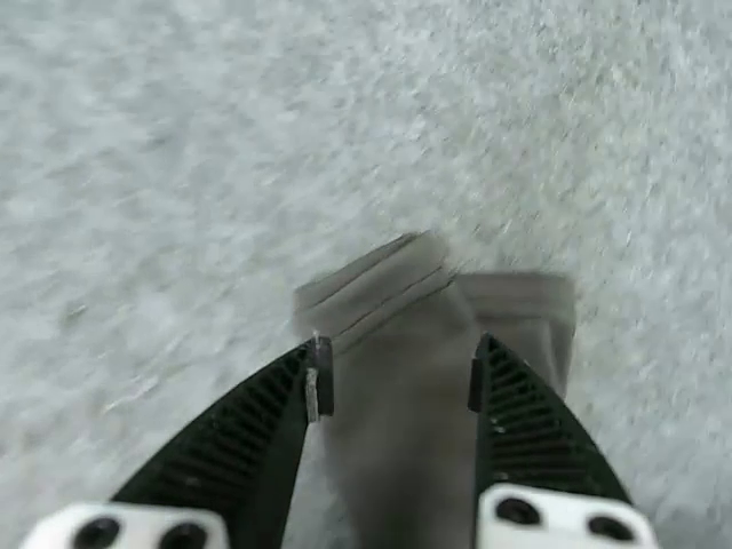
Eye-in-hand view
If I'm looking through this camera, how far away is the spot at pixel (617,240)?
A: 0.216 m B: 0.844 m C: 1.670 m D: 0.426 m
A
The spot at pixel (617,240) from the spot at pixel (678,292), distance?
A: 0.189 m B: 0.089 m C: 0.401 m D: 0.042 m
D
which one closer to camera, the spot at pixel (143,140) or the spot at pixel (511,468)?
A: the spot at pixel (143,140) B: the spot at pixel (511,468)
B
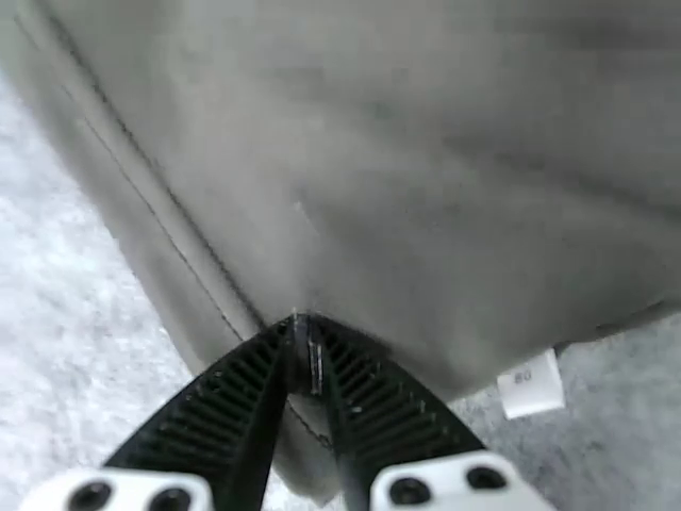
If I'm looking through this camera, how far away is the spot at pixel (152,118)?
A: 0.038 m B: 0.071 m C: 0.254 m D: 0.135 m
D
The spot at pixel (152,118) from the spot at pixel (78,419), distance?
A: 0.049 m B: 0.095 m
B
